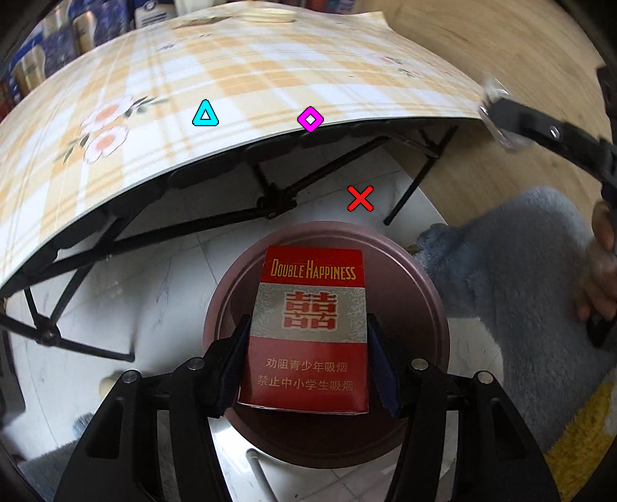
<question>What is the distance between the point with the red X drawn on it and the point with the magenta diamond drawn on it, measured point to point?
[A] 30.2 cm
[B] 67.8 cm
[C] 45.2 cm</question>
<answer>[B]</answer>
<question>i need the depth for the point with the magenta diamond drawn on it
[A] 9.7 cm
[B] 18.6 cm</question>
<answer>[A]</answer>
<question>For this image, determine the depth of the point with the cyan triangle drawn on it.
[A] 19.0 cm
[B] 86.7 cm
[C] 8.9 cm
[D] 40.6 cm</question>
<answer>[C]</answer>
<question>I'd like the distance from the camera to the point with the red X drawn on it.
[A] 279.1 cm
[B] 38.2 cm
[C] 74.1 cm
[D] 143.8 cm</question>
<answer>[C]</answer>
